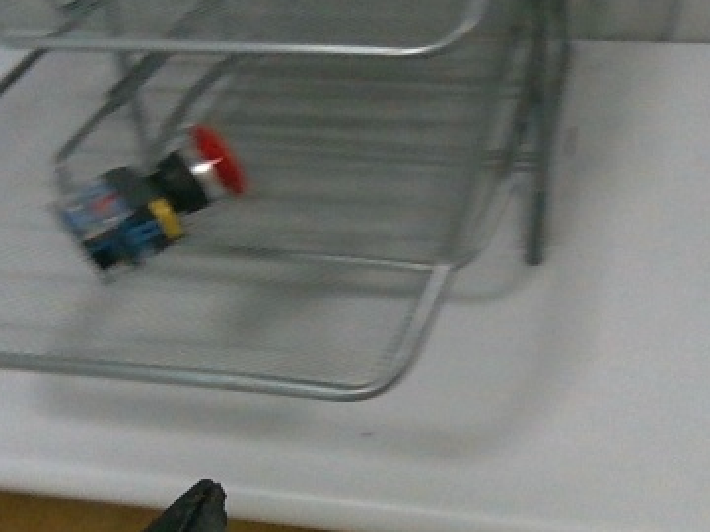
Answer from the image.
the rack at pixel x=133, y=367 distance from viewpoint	30.7 centimeters
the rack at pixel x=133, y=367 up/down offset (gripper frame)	down 10.5 centimeters
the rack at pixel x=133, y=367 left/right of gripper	left
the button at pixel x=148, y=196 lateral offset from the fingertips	left 14.8 centimeters
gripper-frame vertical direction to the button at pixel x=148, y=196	down
